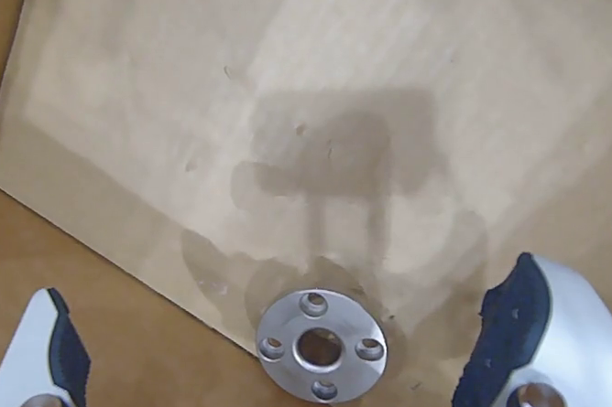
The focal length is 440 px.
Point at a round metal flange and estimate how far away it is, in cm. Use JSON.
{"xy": [318, 343], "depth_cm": 19.8}
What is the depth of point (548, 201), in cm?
16.3
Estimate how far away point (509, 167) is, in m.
0.161
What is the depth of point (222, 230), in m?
0.199
